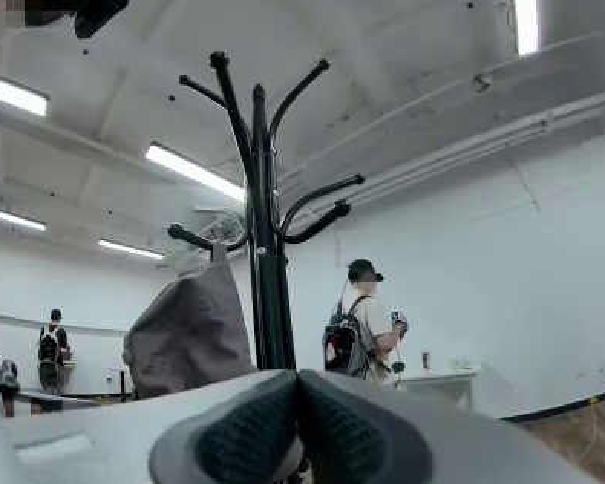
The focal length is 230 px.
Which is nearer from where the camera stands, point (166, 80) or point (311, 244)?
point (166, 80)

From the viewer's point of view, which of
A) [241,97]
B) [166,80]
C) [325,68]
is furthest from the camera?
[241,97]

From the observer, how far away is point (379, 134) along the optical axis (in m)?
2.96

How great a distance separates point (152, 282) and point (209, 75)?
15.554 ft

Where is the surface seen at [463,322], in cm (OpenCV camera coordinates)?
(173.7, 84.7, 211.6)

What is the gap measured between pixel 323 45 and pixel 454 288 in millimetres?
3042

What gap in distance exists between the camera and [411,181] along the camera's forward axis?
261.5 centimetres

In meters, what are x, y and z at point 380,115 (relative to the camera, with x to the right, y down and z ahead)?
(1.112, -1.809, 3.004)

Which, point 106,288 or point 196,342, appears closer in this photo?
point 196,342

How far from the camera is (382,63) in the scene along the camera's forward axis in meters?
2.32

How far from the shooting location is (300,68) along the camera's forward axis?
7.668 ft

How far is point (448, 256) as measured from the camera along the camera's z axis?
2.42 m

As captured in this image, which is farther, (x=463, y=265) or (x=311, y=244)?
(x=311, y=244)

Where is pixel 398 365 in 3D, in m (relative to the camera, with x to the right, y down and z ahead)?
(1.027, 1.294, 2.152)

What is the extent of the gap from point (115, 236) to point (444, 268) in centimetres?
594.1

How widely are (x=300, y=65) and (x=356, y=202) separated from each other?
5.984 feet

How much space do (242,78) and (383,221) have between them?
99.03 inches

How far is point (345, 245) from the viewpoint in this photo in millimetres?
3316

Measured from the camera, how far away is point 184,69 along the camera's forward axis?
6.650 feet

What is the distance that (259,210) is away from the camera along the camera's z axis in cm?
35.5

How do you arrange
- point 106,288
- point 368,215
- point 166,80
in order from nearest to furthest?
point 166,80
point 368,215
point 106,288

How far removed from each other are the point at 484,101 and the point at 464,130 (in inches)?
18.20

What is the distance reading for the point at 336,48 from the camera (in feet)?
7.05
